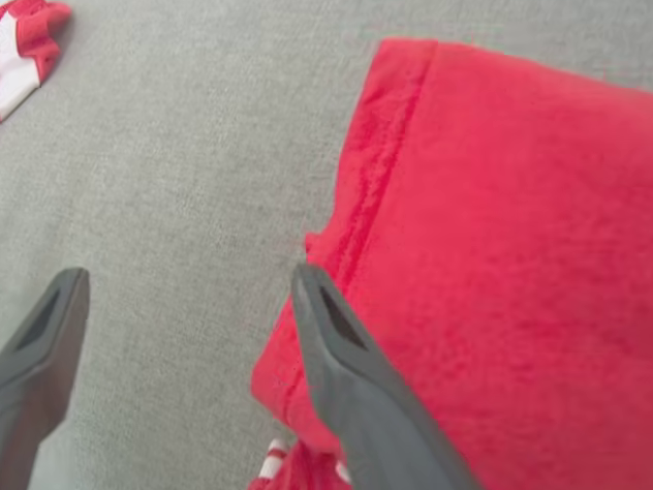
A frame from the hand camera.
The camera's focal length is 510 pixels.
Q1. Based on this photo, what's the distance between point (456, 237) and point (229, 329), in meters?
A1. Roughly 0.099 m in a straight line.

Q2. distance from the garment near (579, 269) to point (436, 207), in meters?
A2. Around 0.040 m, point to point.

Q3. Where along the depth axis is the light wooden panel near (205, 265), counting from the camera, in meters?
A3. I don't see any light wooden panel in this image.

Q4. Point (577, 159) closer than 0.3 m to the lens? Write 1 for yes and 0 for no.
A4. 1

